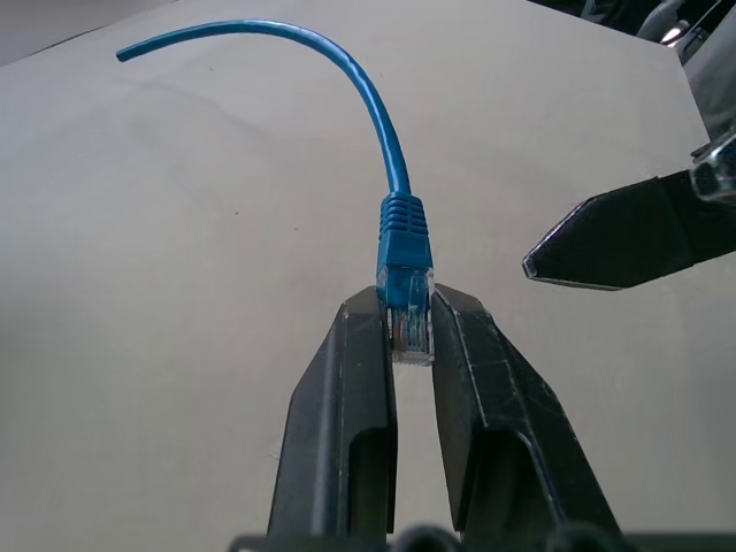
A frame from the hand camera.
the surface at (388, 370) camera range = 3 in
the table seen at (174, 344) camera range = 6 in
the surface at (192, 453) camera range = 5 in
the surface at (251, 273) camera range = 7 in
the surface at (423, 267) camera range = 4 in
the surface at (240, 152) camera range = 9 in
